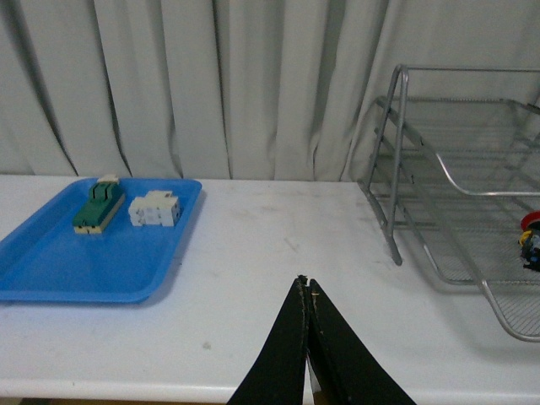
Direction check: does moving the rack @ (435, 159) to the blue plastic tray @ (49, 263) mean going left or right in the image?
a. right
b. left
b. left

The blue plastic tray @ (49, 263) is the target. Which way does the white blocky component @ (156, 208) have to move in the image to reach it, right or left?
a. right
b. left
b. left

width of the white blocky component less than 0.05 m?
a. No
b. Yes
a. No

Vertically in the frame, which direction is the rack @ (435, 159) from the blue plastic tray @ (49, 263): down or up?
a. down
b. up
b. up

